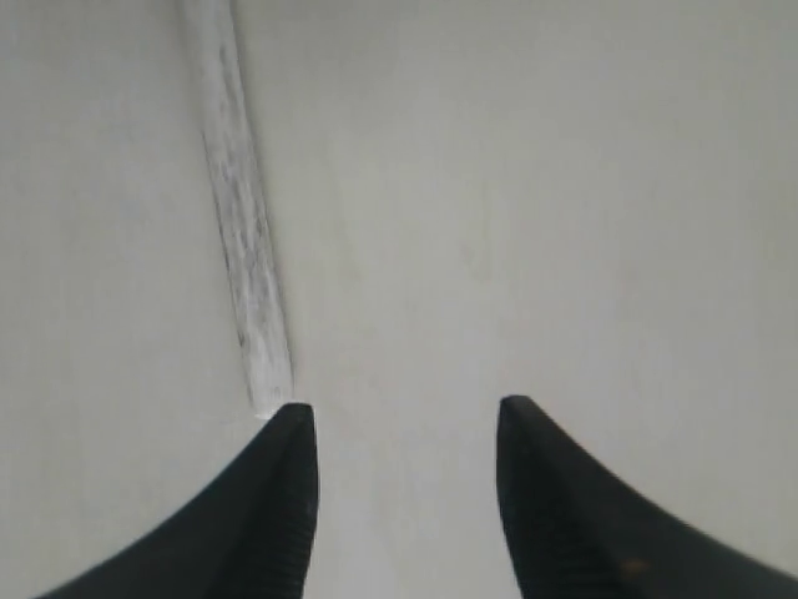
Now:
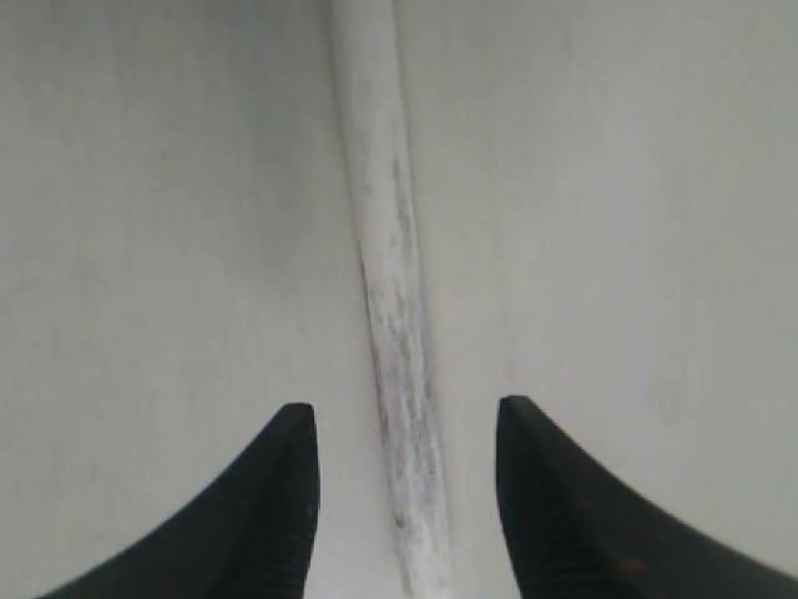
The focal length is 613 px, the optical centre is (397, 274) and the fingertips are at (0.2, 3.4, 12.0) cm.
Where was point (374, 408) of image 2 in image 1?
[219, 242]
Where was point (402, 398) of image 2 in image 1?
[236, 233]
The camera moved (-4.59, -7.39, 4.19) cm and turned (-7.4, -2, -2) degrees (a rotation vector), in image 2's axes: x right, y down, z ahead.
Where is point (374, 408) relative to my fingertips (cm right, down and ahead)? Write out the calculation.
Same point in image 1: (219, 242)
Lens distortion: small
With the camera's turn undone = (219, 242) rotated by (7.4, 2, 2) degrees = (242, 156)
Parallax in y = 156 - 408 = -252 px
Pixels from centre = 156 - 274 = -118 px
Depth = (focal length * move down - pixels from centre * move ahead) / parallax = (613 * (-7.39) - (-118) * 4.19) / (-252) = (-4530.07 - (-494.42)) / (-252) = -4035.65 / (-252) = 16.0 cm
Right of the camera = (x - centre x) * depth / focal length = (374 - 397) * 16.0 / 613 = -0.6 cm
Down from the camera = (y - centre y) * depth / focal length = (408 - 274) * 16.0 / 613 = 3.5 cm
From the fingertips = (right, down, depth) - fingertips = (-0.6, 3.5, 16.0) - (0.2, 3.4, 12.0) = (-0.8, 0.1, 4.0) cm
Between the fingers? no
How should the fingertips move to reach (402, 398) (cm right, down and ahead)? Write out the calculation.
Same point in image 1: (236, 233)
Lens distortion: small
With the camera's turn undone = (236, 233) rotated by (7.4, 2, 2) degrees = (259, 148)
Parallax in y = 148 - 398 = -250 px
Pixels from centre = 148 - 274 = -126 px
Depth = (focal length * move down - pixels from centre * move ahead) / parallax = (613 * (-7.39) - (-126) * 4.19) / (-250) = (-4530.07 - (-527.94)) / (-250) = -4002.13 / (-250) = 16.0 cm
Right of the camera = (x - centre x) * depth / focal length = (402 - 397) * 16.0 / 613 = 0.1 cm
Down from the camera = (y - centre y) * depth / focal length = (398 - 274) * 16.0 / 613 = 3.2 cm
From the fingertips = (right, down, depth) - fingertips = (0.1, 3.2, 16.0) - (0.2, 3.4, 12.0) = (-0.1, -0.2, 4.0) cm
Between the fingers? no
